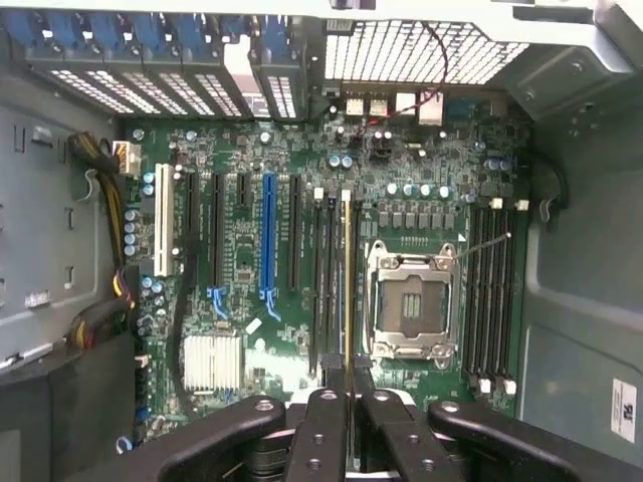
From the viewpoint of someone looking back toward the camera, is the finned silver heatsink on their left or right?
right

If the image were rotated 180 degrees, which side of the processor socket would the finned silver heatsink be on, right or left?
right

